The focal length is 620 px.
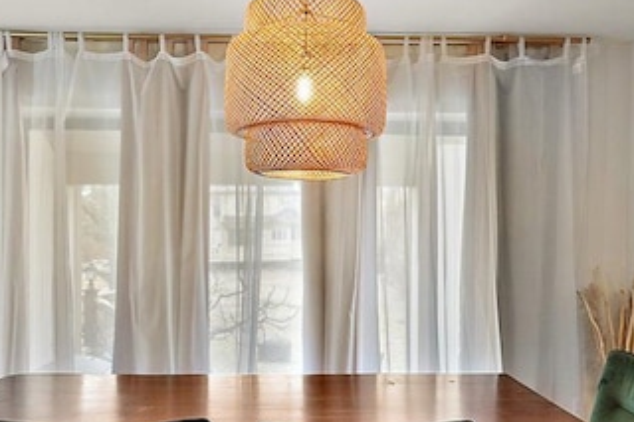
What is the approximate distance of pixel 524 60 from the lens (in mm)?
3425

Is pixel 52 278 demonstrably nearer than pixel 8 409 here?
No

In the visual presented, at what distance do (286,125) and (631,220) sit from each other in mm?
2466

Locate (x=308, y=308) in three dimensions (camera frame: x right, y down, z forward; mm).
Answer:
(-52, 527, 3323)

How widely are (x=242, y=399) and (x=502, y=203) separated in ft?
6.59

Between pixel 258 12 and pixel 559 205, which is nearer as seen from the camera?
pixel 258 12

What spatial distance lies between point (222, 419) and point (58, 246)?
1.84 meters

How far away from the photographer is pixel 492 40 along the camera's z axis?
3.43 meters

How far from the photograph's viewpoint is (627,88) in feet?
11.6

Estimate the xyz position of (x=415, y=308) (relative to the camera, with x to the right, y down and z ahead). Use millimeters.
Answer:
(525, 528, 3338)

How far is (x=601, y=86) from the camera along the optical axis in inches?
140

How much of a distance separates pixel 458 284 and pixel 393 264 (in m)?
0.37

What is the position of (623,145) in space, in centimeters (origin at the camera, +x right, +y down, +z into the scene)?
(170, -36, 353)

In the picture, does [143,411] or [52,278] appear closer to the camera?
[143,411]

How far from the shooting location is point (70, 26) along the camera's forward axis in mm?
3237

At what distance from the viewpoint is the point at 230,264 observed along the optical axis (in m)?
3.31

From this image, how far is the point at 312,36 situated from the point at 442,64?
5.79ft

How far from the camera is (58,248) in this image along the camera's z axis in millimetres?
3242

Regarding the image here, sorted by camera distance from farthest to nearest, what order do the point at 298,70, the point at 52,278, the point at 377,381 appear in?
the point at 52,278 > the point at 377,381 > the point at 298,70

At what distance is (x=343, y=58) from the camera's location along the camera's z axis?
183 cm

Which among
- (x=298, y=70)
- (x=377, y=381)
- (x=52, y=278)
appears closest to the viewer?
(x=298, y=70)

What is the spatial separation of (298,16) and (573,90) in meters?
2.16

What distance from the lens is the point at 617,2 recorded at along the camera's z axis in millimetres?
2965
